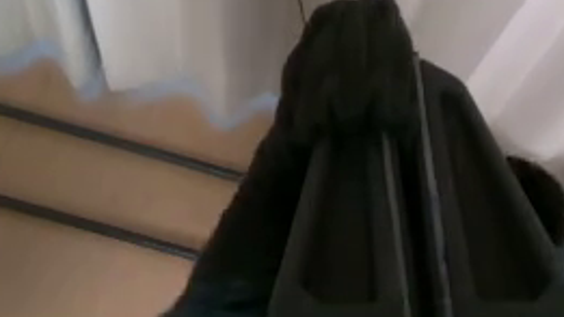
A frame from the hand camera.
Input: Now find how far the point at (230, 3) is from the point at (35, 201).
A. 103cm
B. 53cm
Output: B
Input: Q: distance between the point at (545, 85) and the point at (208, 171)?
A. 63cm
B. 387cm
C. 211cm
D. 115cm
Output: A
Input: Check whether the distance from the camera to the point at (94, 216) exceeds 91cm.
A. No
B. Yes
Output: B
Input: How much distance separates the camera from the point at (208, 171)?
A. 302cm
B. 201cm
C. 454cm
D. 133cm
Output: D
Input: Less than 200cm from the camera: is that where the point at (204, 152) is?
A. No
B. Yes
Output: B
